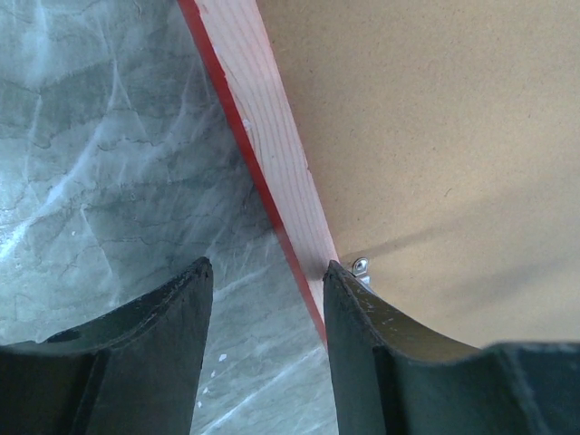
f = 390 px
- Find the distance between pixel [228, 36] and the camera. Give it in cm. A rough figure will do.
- Close to 10 centimeters.
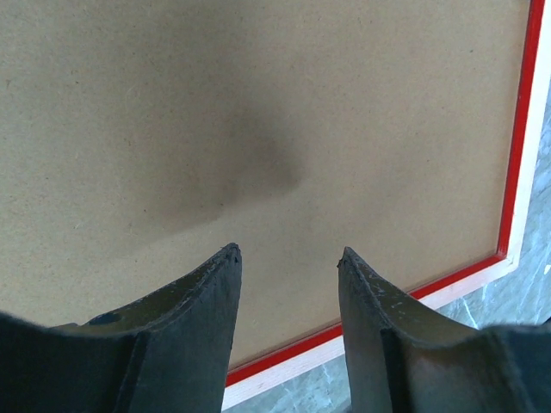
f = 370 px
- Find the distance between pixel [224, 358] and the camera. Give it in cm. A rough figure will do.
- Close to 12 centimeters.
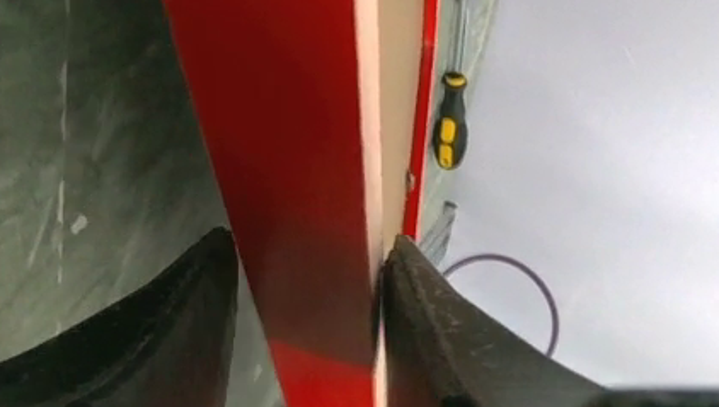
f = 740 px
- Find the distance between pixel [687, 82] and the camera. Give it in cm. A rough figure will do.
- Close to 74 centimeters.
